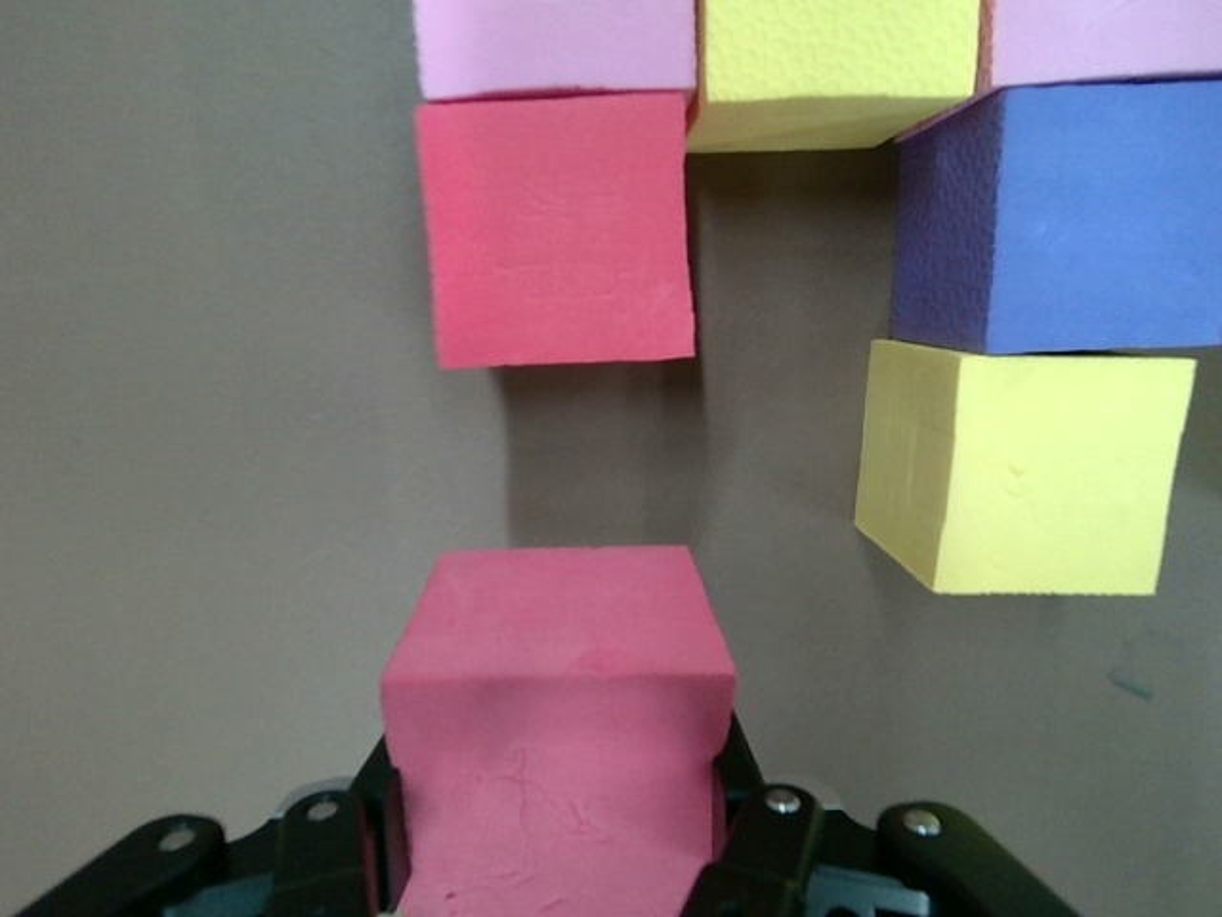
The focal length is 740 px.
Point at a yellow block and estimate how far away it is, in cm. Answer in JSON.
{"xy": [799, 75], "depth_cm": 16.3}
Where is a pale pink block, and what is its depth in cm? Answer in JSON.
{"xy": [1037, 39], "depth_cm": 16.3}
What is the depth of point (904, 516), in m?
0.21
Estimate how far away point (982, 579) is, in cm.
19.1
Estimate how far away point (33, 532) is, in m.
0.25
